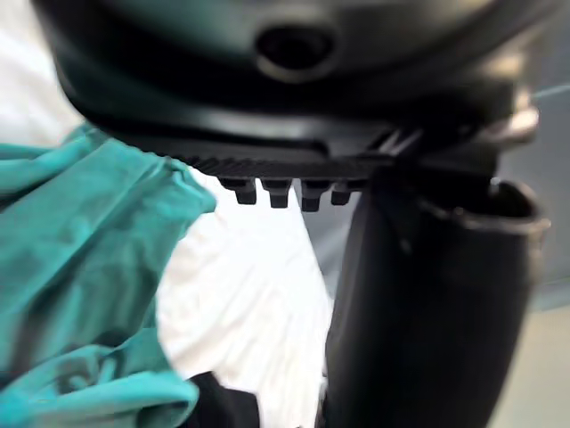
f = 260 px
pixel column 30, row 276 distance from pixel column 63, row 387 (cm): 7
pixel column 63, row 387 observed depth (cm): 15
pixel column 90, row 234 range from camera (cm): 18
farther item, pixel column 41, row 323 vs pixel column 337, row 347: pixel column 41, row 323
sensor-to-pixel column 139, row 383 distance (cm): 17
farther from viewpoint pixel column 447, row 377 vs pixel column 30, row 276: pixel column 30, row 276
